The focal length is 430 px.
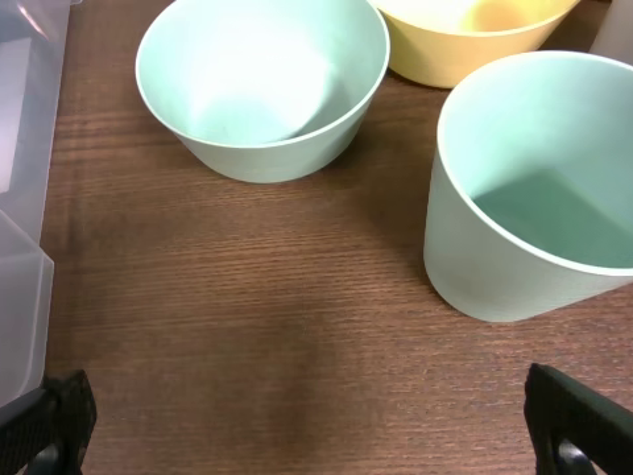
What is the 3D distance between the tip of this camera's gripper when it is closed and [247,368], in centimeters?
9.2

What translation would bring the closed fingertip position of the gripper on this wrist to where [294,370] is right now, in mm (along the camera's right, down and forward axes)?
(-5, 21, 85)

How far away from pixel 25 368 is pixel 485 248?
191 millimetres

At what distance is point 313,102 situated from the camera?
240 mm

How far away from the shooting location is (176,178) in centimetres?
22.5

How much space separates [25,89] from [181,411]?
20.0 centimetres

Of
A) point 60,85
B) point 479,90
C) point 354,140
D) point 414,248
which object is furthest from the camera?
point 60,85

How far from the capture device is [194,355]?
0.183 m

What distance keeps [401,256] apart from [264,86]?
0.128 m

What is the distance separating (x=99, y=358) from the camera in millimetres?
184

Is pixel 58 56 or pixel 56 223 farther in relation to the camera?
pixel 58 56

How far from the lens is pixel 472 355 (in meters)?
0.179

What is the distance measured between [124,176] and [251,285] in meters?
0.098

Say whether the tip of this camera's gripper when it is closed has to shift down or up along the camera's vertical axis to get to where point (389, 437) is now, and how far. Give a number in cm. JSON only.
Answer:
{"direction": "down", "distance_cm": 4.3}

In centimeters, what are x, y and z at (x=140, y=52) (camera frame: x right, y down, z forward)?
(-8.4, -8.8, 19.9)

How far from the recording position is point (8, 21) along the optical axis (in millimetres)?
236

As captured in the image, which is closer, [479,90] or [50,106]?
[479,90]

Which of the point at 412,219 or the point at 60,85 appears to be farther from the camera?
the point at 60,85

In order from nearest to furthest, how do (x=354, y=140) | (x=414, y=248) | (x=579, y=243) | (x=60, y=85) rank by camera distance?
(x=579, y=243)
(x=414, y=248)
(x=354, y=140)
(x=60, y=85)

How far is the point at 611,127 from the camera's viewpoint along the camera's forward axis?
0.146 m

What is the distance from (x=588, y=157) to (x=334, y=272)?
0.357 ft

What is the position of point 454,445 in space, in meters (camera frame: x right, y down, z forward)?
(0.052, 0.079, 0.165)

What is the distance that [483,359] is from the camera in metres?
0.178

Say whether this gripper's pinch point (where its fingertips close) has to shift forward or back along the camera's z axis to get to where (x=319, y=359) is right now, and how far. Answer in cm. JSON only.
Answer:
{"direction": "forward", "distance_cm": 8.6}

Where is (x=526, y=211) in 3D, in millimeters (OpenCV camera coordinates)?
(93, -11, 193)

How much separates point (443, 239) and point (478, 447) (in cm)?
8.4

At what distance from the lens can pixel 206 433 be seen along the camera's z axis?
0.170 m
